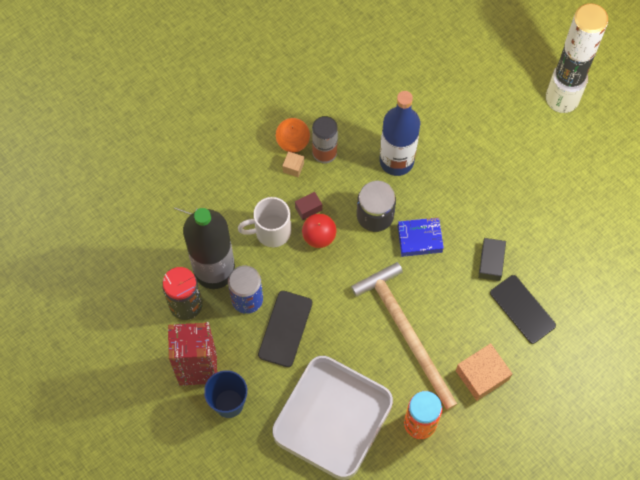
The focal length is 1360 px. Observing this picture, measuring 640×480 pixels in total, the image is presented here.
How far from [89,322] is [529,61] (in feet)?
3.677

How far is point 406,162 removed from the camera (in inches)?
112.91

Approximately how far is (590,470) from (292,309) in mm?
682

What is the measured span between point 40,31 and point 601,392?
145.8cm

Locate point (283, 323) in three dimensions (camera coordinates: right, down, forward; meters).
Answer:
(-0.075, 0.172, 2.804)

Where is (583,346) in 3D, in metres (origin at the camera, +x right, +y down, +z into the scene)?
(0.542, 0.219, 2.795)

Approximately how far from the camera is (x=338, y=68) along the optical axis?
118.84 inches

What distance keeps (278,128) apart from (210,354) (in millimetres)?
569

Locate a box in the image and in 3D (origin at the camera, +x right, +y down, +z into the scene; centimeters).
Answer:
(192, 353), at (-24.1, 21.5, 257.5)

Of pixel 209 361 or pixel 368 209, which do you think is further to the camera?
pixel 368 209

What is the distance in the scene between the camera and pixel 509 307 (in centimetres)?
281.6

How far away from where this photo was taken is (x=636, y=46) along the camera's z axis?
119.58 inches

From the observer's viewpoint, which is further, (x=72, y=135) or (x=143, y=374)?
(x=72, y=135)

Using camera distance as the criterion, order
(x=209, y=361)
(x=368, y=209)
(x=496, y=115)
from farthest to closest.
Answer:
(x=496, y=115), (x=368, y=209), (x=209, y=361)

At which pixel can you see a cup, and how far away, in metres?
(226, 393), 2.756 metres

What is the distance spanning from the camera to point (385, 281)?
9.278ft

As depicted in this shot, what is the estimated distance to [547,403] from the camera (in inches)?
108.39

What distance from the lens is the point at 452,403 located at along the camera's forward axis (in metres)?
2.727

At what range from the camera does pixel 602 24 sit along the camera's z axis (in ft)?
8.712
